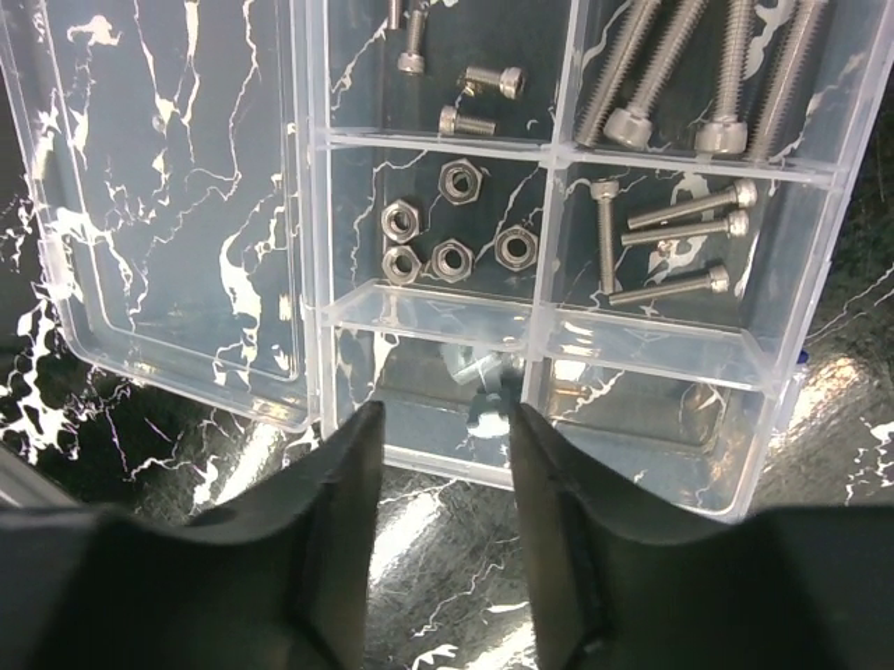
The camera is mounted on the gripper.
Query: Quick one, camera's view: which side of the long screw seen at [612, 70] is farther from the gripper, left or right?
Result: right
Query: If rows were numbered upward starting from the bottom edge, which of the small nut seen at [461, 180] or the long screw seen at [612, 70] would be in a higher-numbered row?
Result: the long screw
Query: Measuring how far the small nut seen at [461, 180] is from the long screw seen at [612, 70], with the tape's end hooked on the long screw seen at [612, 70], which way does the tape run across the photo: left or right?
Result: left
